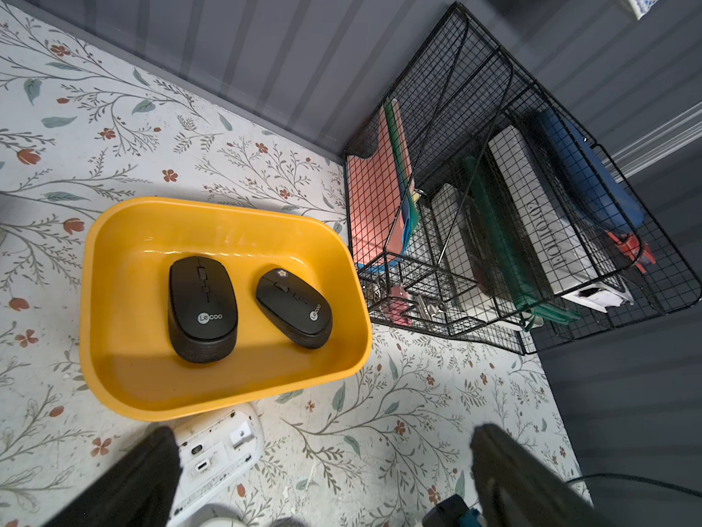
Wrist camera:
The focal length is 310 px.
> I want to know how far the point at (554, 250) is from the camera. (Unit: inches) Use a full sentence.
The estimated depth of the point at (554, 250) from the camera is 17 inches.
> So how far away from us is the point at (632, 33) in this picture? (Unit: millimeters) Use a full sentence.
Measured from the camera, the point at (632, 33) is 467 millimeters away.
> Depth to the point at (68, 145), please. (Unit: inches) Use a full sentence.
The camera sees the point at (68, 145) at a depth of 11 inches.
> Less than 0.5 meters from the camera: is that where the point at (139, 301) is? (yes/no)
Yes
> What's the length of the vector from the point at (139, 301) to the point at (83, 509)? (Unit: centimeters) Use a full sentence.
In the real scene, the point at (139, 301) and the point at (83, 509) are separated by 24 centimeters, point to point.
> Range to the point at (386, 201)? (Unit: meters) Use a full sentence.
Along the camera's viewing axis, the point at (386, 201) is 0.41 meters out.
